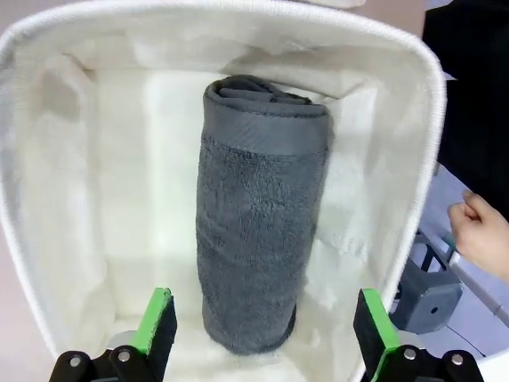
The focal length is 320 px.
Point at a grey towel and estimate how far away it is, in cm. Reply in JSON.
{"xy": [257, 213], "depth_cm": 19.1}
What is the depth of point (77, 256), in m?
0.217
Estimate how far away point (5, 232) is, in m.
0.125
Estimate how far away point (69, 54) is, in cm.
14.7
